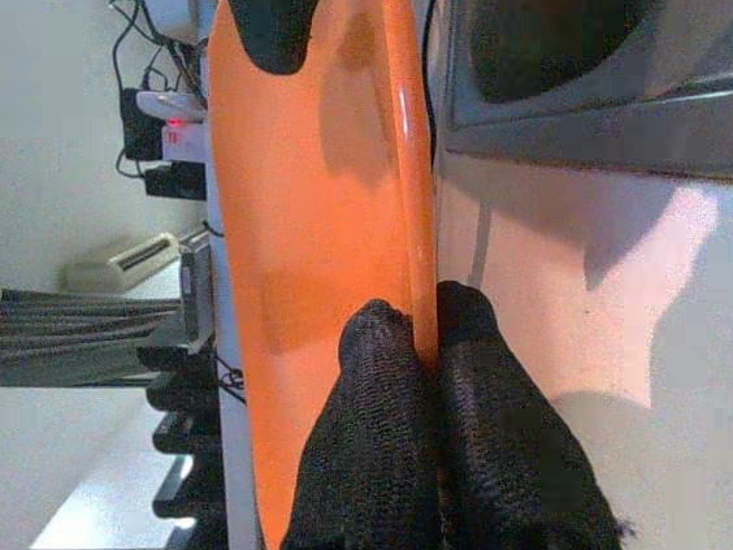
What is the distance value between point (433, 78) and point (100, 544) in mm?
896

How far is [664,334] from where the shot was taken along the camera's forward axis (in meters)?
0.15

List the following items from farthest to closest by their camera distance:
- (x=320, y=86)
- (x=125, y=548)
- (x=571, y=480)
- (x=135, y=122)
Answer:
(x=125, y=548)
(x=135, y=122)
(x=320, y=86)
(x=571, y=480)

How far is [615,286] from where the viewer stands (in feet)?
0.60

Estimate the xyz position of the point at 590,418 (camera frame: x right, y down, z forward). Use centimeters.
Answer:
(8.7, 5.6, 20.0)

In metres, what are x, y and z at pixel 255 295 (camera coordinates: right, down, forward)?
(-0.057, 0.011, 0.272)

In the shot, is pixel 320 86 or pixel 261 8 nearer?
pixel 261 8

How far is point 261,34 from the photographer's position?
0.434 ft

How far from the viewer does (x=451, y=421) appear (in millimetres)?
67

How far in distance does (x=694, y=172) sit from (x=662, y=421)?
7.5 centimetres

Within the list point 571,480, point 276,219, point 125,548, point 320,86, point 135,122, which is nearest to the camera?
point 571,480

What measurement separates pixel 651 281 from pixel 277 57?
0.13 meters

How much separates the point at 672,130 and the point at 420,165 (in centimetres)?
11.1

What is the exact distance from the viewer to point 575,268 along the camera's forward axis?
217 mm

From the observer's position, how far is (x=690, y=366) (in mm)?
143

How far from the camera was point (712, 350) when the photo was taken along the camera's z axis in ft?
0.44

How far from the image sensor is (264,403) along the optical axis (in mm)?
262

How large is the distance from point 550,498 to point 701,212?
0.12 meters

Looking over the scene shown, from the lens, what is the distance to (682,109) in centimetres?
14.2

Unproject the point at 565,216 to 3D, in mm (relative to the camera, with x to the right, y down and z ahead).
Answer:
(87, -25, 226)

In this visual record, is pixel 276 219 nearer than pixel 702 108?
No

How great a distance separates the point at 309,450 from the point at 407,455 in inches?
0.53

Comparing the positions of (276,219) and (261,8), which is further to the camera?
(276,219)
